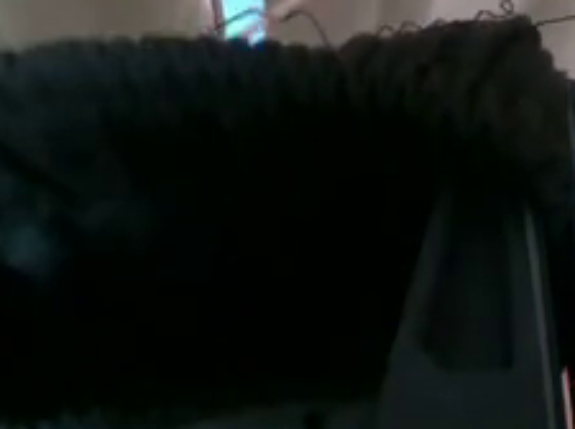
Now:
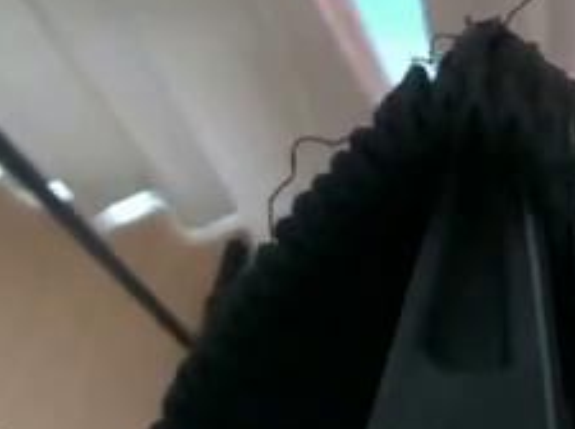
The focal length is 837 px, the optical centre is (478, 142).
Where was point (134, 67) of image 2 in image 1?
out of view
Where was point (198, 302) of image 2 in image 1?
out of view
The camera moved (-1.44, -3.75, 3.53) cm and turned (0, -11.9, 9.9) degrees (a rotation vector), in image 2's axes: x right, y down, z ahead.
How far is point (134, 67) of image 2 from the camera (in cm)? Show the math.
Match in image 1: out of view, so can't triangulate
Estimated depth: about 104.4 cm
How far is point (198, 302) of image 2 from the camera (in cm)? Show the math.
Match in image 1: out of view, so can't triangulate
Estimated depth: about 139.2 cm
